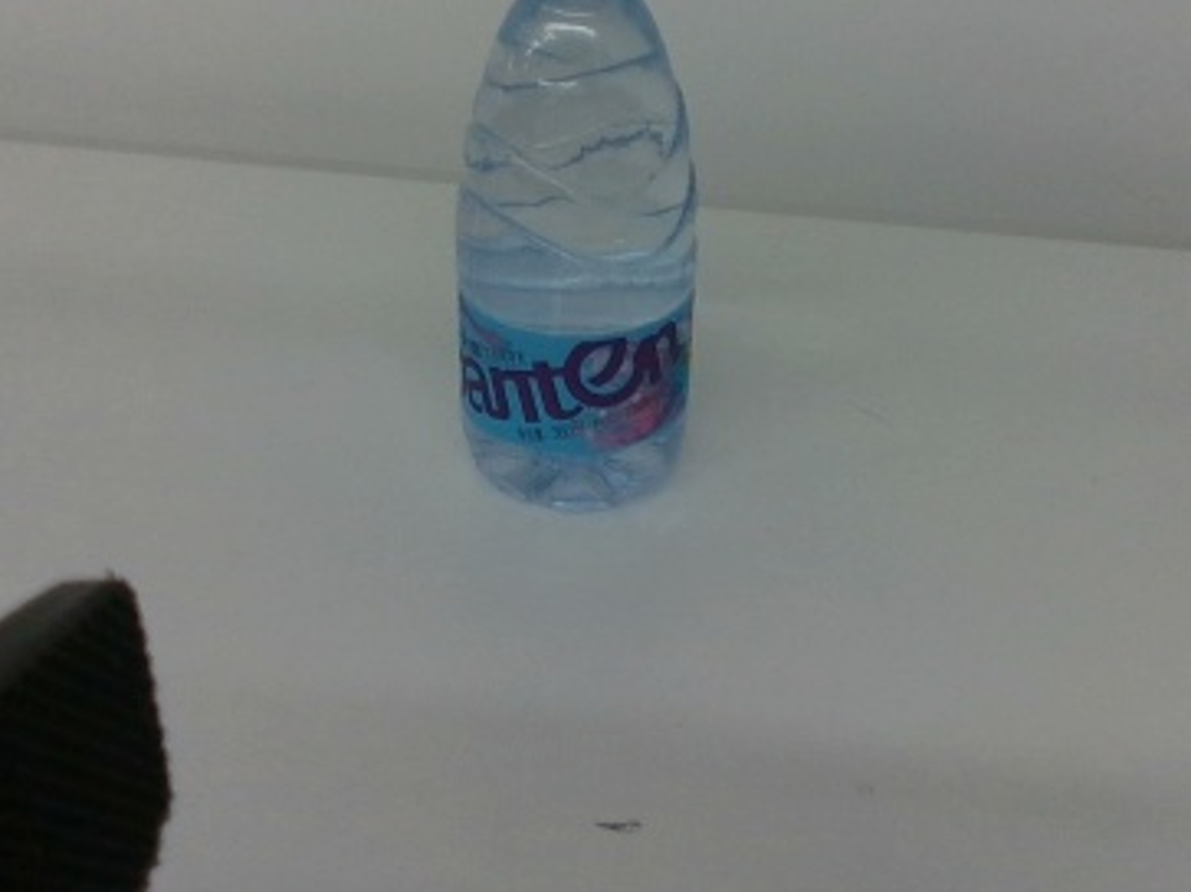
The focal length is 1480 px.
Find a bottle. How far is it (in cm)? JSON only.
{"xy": [575, 201], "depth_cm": 35.8}
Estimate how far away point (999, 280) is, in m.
0.555
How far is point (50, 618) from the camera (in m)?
0.110
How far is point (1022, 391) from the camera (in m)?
0.486
